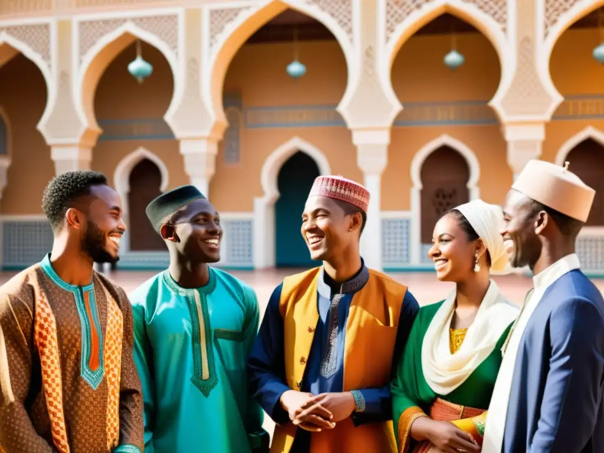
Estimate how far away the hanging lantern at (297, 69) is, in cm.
843.0
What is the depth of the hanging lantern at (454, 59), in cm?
806.2
